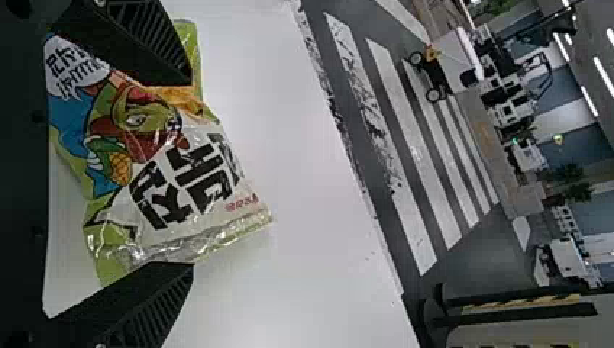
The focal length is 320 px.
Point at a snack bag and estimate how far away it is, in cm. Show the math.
Position in the image: (141, 144)
Endpoints: (69, 166), (215, 117)
Span in the image = sqrt((215 - 69)^2 + (166 - 117)^2) = 154 px
Actual span: about 12.2 cm
Distance from the camera = focal length * actual span / span in the image = 320 * 12.2 / 154 = 25.4 cm
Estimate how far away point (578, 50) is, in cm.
867.2
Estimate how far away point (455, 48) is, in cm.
388.0
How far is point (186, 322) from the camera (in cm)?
26.2
